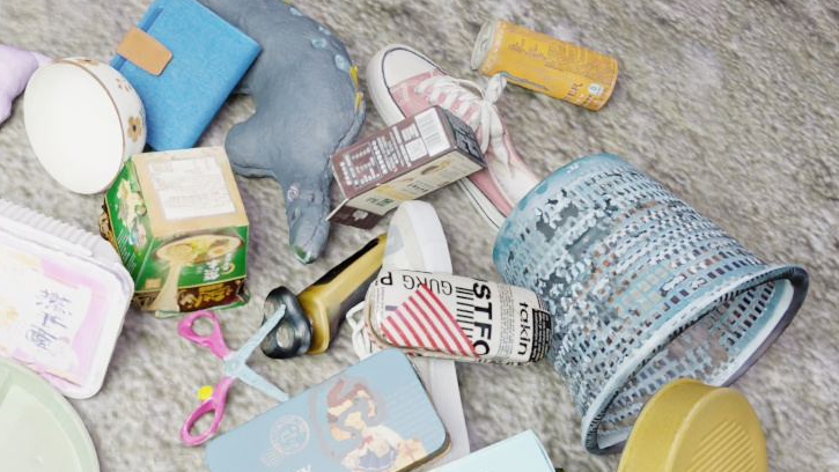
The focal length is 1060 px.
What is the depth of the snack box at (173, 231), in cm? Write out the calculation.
Edges: (169, 150), (169, 316)
Physical size parallel to the image plane ~ 13.5 cm
Apparent size = 316 - 150 = 166 px
Distance = focal length * physical size / apparent size = 1060 * 13.5 / 166 = 86.2 cm
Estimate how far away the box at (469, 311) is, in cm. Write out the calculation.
Edges: (365, 306), (551, 330)
Physical size parallel to the image plane ~ 14.6 cm
Apparent size = sqrt((551 - 365)**2 + (330 - 306)**2) = 188 px
Distance = focal length * physical size / apparent size = 1060 * 14.6 / 188 = 82.3 cm
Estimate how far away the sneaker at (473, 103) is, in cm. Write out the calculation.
Edges: (386, 46), (533, 187)
Physical size parallel to the image plane ~ 19.6 cm
Apparent size = sqrt((533 - 386)**2 + (187 - 46)**2) = 204 px
Distance = focal length * physical size / apparent size = 1060 * 19.6 / 204 = 101.8 cm
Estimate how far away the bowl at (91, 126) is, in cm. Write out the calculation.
Edges: (82, 57), (82, 194)
Physical size parallel to the image plane ~ 11.6 cm
Apparent size = 194 - 57 = 137 px
Distance = focal length * physical size / apparent size = 1060 * 11.6 / 137 = 89.8 cm
